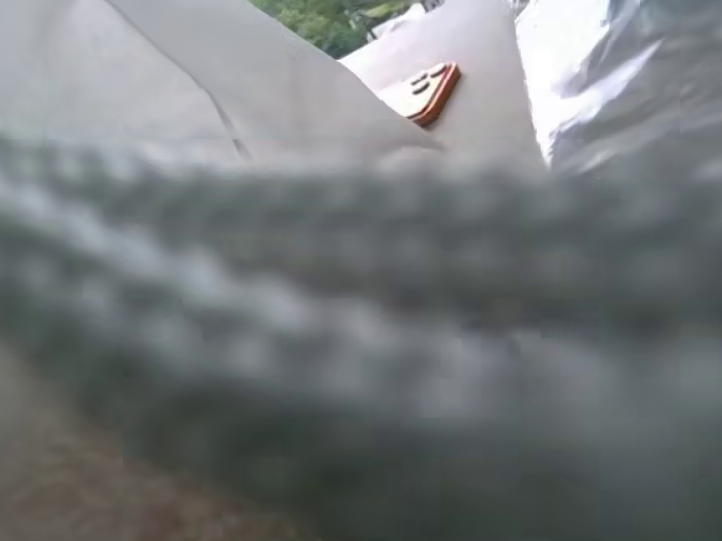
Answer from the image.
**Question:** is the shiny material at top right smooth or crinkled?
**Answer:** It's crinkled.

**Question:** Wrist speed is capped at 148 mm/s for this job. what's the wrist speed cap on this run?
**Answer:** 148 mm/s

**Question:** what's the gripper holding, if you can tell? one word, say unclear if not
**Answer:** Unclear

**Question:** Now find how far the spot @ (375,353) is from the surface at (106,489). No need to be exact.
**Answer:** Close to 0.05m.

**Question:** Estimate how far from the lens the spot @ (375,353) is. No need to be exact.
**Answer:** The spot @ (375,353) sits about 0.09m away.

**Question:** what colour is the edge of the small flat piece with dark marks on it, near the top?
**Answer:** reddish-brown

